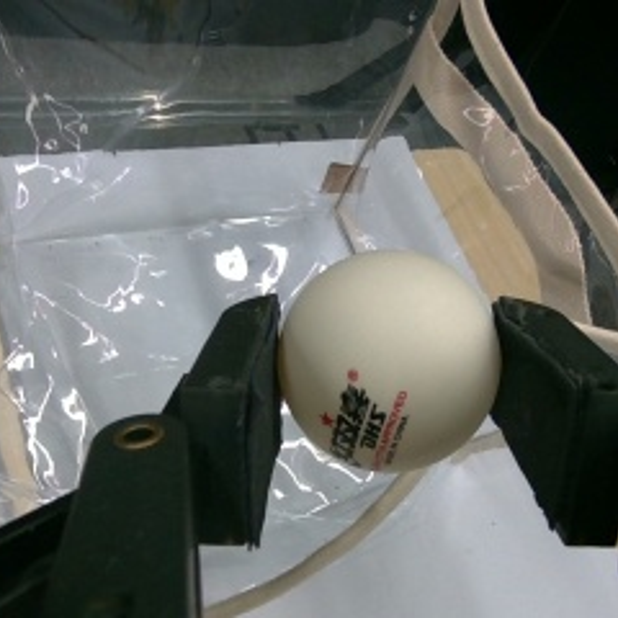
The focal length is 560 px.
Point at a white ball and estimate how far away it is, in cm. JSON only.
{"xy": [390, 359], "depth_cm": 7.3}
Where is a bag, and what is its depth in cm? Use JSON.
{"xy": [104, 186], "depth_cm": 36.7}
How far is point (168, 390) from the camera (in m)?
0.322
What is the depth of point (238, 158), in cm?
42.0
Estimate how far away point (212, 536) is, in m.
0.074
